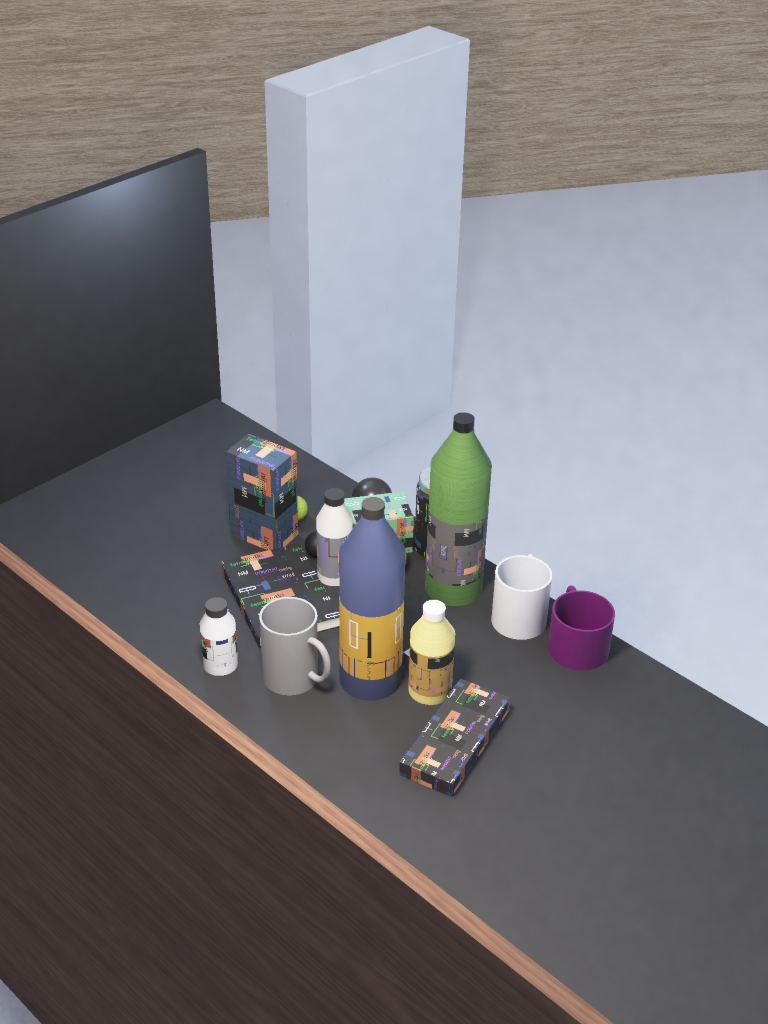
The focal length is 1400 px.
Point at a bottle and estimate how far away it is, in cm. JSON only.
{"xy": [218, 638], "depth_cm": 194.2}
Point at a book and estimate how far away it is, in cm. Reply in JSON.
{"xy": [276, 581], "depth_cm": 212.0}
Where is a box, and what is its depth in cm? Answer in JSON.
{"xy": [454, 737], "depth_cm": 186.2}
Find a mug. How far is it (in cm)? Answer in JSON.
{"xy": [291, 651], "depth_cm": 190.7}
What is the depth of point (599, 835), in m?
1.768
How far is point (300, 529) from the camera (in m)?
2.257
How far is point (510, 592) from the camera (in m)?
2.009
